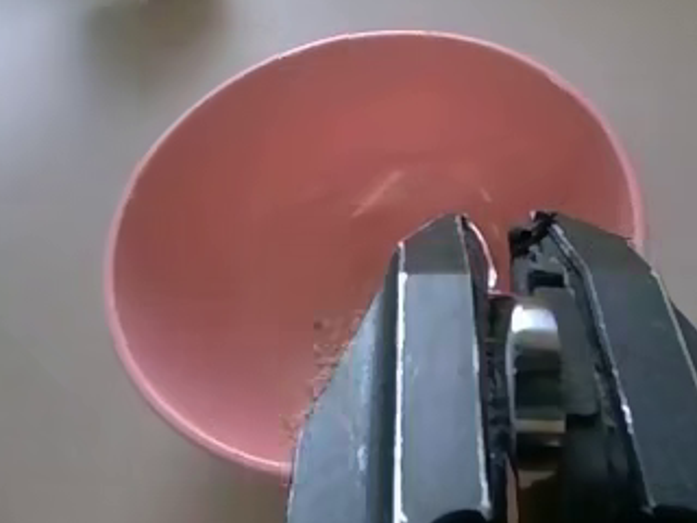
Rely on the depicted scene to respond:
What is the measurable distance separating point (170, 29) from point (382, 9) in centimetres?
8.2

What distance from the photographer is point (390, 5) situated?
1.036ft

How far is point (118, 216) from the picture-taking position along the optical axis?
0.217m

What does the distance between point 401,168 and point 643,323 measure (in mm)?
185

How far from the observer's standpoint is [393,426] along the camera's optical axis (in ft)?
0.219

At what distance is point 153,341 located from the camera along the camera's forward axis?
205mm

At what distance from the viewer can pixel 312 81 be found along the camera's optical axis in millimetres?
251

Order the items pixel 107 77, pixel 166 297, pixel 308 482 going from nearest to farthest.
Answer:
pixel 308 482 < pixel 166 297 < pixel 107 77

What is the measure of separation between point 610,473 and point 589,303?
0.057 ft

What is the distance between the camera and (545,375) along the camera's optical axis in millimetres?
69

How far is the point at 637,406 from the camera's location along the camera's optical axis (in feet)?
0.216

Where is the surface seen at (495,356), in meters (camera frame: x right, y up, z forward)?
(0.012, -0.008, 0.073)

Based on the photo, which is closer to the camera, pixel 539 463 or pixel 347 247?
pixel 539 463

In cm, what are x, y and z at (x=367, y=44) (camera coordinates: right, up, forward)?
(0.6, 6.3, 24.8)

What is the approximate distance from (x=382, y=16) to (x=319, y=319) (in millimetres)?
128

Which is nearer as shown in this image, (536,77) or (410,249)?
(410,249)

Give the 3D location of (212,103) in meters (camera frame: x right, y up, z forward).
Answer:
(-0.037, 0.044, 0.240)

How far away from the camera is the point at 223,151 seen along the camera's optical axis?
0.245 m

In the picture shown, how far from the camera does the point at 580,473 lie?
66mm

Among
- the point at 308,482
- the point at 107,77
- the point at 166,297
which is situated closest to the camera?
the point at 308,482

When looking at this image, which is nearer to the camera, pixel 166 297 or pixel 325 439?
pixel 325 439

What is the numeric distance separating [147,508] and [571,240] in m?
0.181
